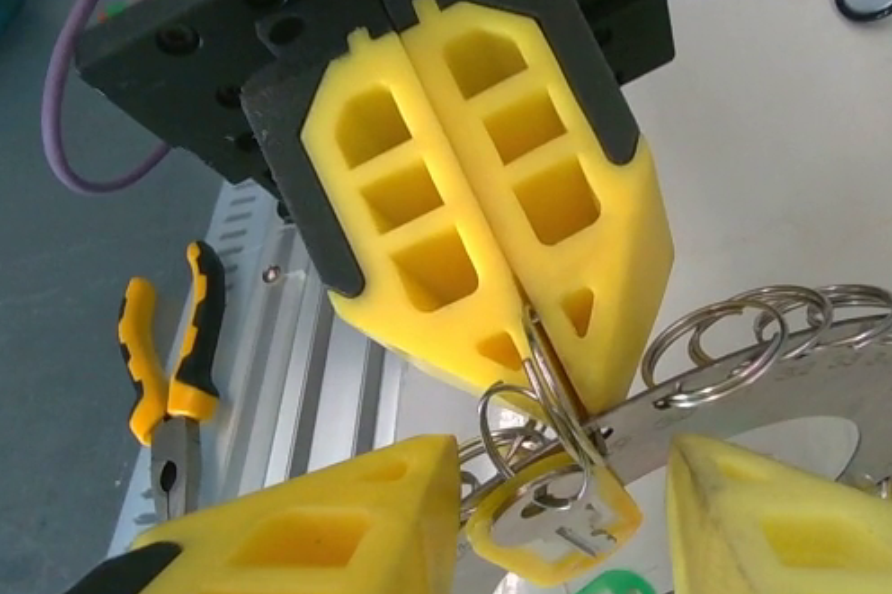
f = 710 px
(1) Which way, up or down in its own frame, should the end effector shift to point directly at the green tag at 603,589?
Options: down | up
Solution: down
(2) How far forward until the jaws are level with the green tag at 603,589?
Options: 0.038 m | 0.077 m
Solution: 0.077 m
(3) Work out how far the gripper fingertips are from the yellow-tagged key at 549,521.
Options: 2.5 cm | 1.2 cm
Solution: 2.5 cm
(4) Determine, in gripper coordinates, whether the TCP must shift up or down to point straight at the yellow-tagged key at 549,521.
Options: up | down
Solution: down
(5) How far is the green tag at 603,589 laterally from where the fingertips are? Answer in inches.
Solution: Right: 0.5 in
